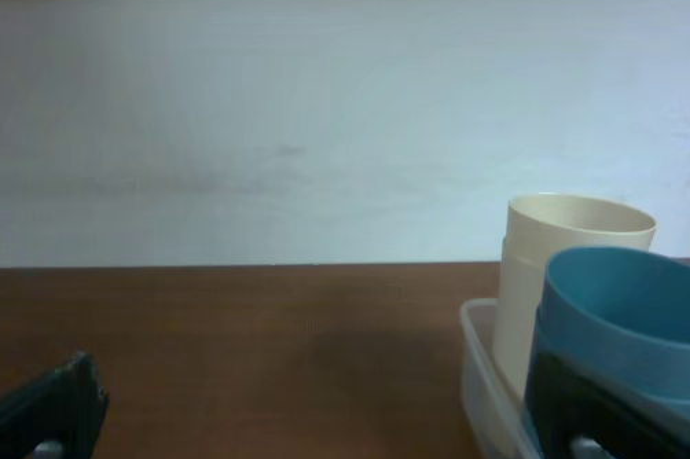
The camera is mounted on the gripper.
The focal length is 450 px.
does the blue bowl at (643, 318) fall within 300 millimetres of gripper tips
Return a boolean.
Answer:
True
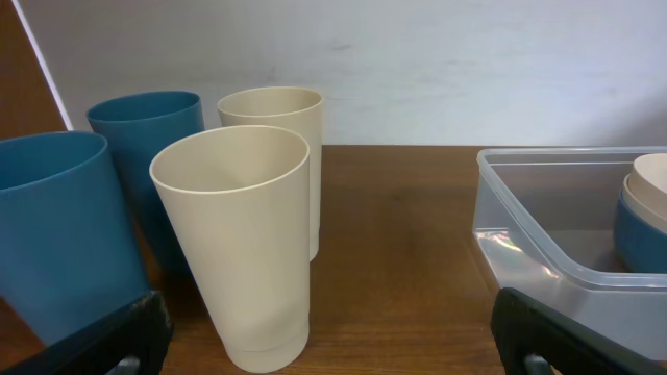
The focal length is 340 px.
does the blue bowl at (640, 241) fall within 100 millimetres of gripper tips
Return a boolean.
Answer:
False
